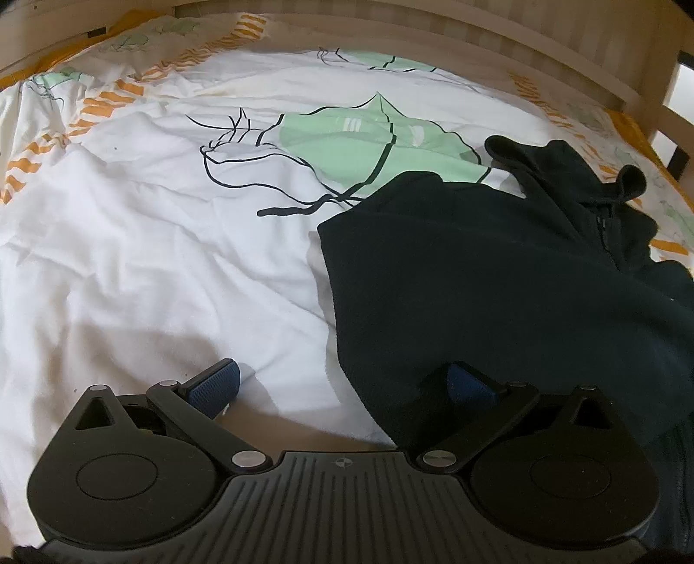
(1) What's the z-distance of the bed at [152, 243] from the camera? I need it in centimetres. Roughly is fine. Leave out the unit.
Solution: 15
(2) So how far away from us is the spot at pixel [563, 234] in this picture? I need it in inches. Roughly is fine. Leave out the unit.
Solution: 8
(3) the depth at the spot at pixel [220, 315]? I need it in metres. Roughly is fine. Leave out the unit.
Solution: 0.14
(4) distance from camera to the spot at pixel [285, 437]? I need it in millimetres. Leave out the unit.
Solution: 112
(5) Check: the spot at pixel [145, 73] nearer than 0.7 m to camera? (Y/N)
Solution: Y
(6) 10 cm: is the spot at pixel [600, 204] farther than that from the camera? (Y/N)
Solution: Y
